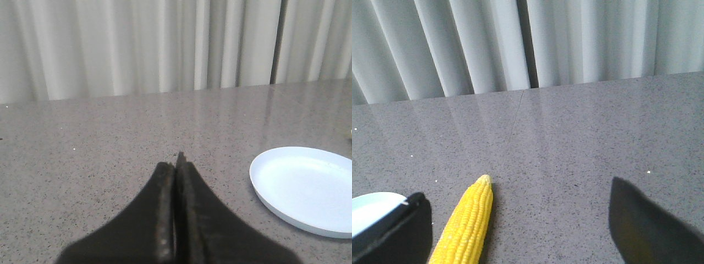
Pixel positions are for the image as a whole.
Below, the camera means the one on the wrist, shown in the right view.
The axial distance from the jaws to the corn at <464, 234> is 0.17 m.
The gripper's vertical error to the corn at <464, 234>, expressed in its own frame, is 0.15 m down.
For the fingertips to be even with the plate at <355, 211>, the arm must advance 0.27 m.
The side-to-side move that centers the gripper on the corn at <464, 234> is 0.06 m left.
